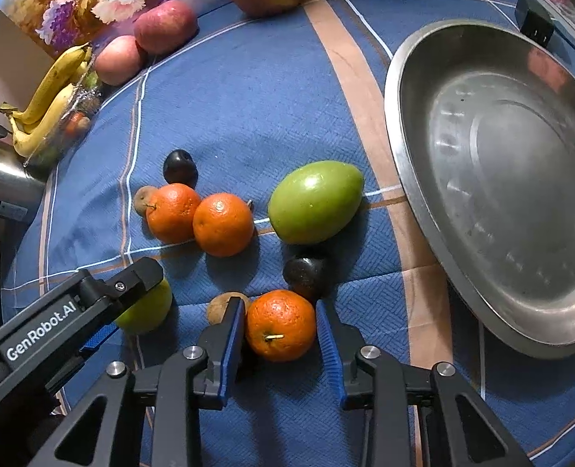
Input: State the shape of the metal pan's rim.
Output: Round
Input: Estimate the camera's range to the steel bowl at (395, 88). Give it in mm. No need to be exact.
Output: 118 mm
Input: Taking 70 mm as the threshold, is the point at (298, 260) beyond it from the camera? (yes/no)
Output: yes
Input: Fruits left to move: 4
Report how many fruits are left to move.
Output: 4 fruits
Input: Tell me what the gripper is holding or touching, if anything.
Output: An orange fruit is between the gripper's black fingers.
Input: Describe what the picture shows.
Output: A black gripper reaches for an orange fruit among other fruits on a blue striped tablecloth, with a large metal pan on the right.
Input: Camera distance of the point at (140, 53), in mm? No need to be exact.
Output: 231 mm
